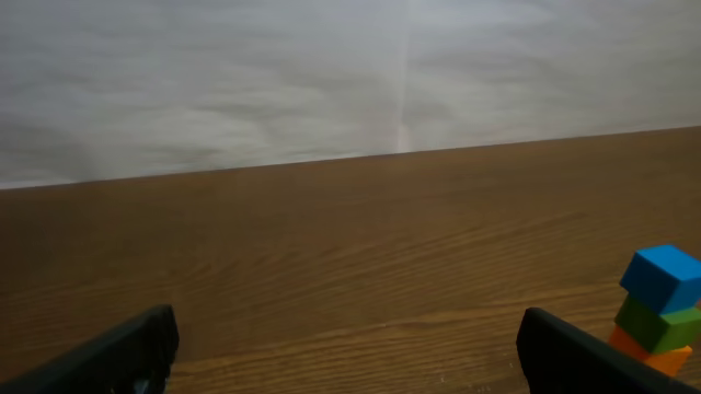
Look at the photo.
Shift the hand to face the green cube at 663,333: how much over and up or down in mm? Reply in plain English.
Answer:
The move is 182 millimetres to the right and 88 millimetres down.
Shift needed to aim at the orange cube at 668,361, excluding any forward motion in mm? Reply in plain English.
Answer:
You'd go 197 millimetres to the right and 115 millimetres down.
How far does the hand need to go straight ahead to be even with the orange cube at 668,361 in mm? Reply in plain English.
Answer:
93 millimetres or so.
